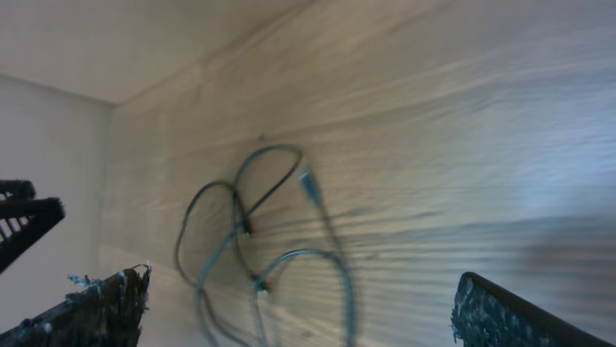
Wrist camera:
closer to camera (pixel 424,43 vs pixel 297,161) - Pixel 424,43.
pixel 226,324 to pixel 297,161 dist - 25 cm.
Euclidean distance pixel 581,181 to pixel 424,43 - 16 cm.
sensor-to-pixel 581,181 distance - 20 cm.
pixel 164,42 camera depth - 51 cm.
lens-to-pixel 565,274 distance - 20 cm.
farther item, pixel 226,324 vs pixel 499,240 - Pixel 226,324.
